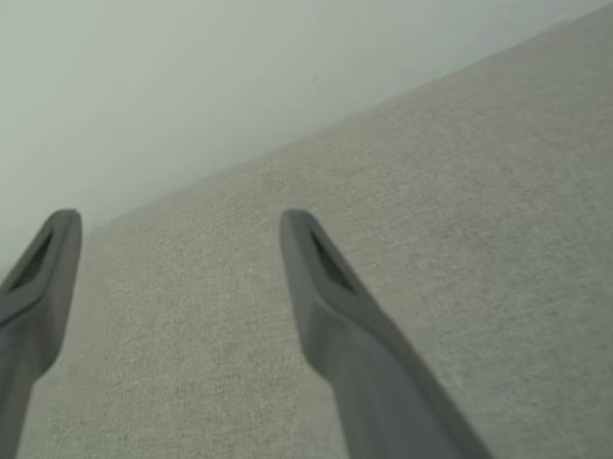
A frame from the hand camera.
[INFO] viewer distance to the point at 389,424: 0.069 m
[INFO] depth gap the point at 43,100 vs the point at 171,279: 0.228 m
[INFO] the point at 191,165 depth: 0.667 m
